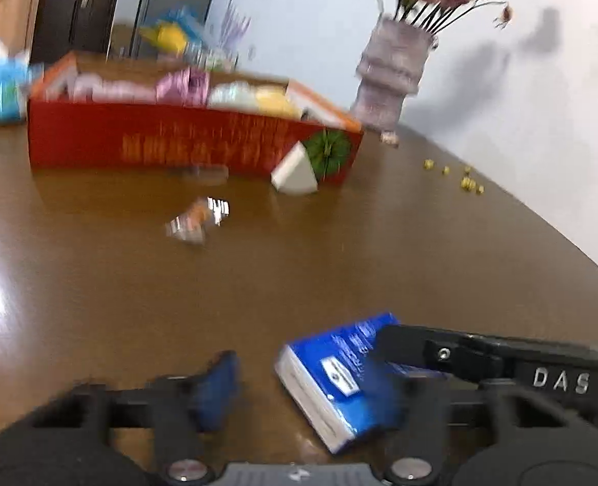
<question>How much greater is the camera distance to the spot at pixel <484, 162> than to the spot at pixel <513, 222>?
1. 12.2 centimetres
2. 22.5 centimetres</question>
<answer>2</answer>
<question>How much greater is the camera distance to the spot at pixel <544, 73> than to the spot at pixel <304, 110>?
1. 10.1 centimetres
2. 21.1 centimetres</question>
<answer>1</answer>
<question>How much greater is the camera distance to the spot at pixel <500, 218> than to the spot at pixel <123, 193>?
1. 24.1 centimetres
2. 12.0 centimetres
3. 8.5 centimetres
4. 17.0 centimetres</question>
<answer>1</answer>
